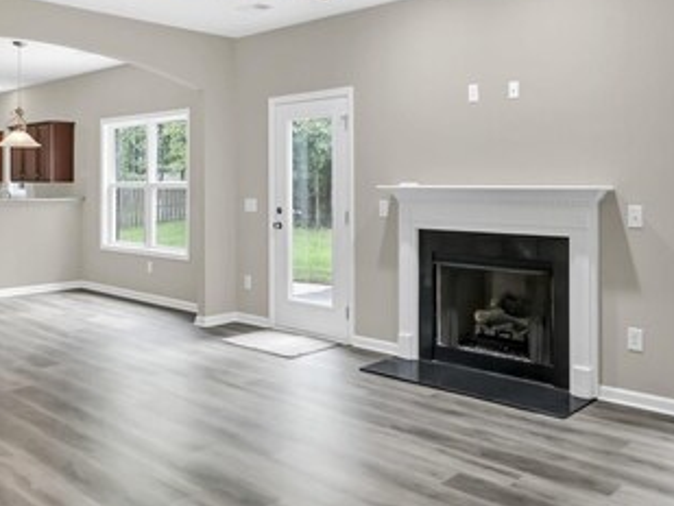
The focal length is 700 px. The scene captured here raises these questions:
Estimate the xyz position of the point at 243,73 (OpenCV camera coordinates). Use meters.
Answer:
(-0.89, -1.71, 6.49)

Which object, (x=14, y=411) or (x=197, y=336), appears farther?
(x=197, y=336)

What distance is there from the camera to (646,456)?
11.4 ft

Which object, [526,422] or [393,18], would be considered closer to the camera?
[526,422]

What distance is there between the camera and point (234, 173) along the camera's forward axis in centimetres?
669

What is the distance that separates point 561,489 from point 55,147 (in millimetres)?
7728

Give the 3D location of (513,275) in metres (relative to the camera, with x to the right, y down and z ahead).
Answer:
(1.23, 0.15, 4.86)

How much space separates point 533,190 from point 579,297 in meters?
0.72

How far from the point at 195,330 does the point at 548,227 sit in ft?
11.2

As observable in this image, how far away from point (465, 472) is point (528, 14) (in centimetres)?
291

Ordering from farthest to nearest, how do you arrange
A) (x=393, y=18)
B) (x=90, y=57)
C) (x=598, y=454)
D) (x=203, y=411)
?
1. (x=90, y=57)
2. (x=393, y=18)
3. (x=203, y=411)
4. (x=598, y=454)

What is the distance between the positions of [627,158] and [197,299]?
14.5 ft

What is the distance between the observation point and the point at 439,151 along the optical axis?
5041 millimetres

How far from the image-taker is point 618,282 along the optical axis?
4.22 metres

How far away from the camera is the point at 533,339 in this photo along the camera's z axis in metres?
4.75

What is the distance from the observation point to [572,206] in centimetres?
432

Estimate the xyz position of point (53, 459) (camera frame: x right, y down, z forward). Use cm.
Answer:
(-138, 99, 352)

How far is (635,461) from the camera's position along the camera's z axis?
3.41 metres

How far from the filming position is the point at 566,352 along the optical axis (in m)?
4.47

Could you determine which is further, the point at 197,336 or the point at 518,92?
the point at 197,336

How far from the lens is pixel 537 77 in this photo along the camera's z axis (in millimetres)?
4462

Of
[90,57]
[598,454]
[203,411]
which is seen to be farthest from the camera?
[90,57]

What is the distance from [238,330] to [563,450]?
3500 millimetres
